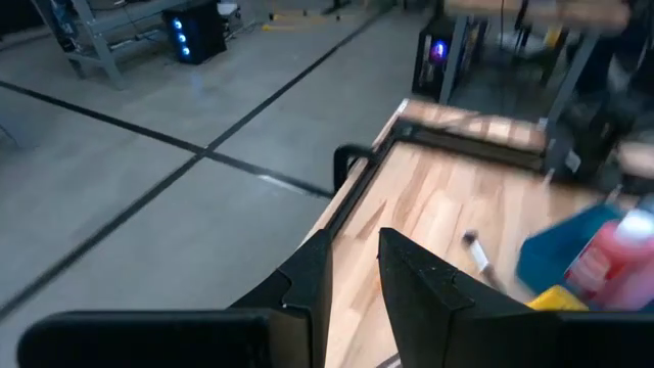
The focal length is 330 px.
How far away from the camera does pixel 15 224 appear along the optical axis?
1.847 m

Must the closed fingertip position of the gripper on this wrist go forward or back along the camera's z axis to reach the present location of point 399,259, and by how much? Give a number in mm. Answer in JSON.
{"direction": "back", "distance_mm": 26}

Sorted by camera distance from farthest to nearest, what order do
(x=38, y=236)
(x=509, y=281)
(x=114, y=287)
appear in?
(x=38, y=236)
(x=114, y=287)
(x=509, y=281)

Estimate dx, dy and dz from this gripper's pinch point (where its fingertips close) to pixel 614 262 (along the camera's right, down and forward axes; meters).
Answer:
(0.313, 0.066, 0.260)

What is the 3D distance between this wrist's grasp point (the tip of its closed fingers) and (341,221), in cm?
47.0

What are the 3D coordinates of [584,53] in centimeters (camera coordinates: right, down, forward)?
(118.2, -61.9, 151.5)

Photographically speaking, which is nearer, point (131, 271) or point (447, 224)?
point (447, 224)

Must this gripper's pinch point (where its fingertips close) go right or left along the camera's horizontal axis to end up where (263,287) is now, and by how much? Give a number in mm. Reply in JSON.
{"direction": "left", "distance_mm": 23}

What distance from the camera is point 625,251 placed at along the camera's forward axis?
1.175 ft

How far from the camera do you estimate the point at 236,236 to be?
1.719m

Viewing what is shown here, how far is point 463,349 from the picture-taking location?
0.054 meters

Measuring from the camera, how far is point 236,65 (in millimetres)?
3377

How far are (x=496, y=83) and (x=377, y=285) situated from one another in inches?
95.59

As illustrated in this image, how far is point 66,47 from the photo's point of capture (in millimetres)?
3104

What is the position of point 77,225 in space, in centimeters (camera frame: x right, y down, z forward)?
(-140.2, 21.2, 182.1)

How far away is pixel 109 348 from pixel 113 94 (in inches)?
144.27

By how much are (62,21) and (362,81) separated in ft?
9.040

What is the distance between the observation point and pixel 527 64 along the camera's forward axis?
2.570m

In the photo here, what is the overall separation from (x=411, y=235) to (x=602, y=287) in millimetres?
255

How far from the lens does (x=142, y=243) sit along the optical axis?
1.709m

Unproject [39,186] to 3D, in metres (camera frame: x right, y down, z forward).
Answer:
(-1.847, -0.004, 2.084)

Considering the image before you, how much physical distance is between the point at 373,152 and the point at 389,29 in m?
3.800

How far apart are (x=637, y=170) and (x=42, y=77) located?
459.0cm

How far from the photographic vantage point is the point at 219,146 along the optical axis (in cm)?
233.1

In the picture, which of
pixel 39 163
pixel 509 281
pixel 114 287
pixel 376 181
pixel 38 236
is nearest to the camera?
pixel 509 281

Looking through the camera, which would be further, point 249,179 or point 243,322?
point 249,179

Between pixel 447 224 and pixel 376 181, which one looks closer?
pixel 447 224
